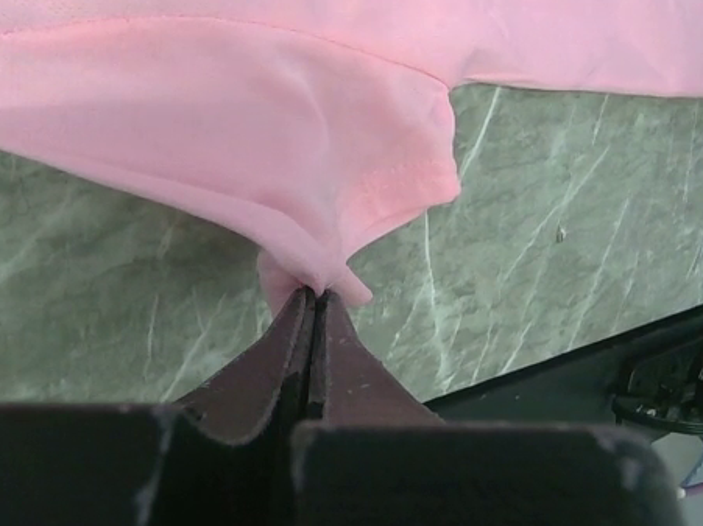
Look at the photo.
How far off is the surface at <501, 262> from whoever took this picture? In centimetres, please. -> About 30.0 cm.
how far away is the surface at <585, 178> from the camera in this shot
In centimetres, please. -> 31.7 cm.
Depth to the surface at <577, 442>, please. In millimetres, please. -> I'd estimate 34 mm.
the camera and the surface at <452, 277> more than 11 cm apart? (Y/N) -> Y.
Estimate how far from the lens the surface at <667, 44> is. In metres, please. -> About 0.322 m from the camera.
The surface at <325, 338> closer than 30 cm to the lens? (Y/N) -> Y.
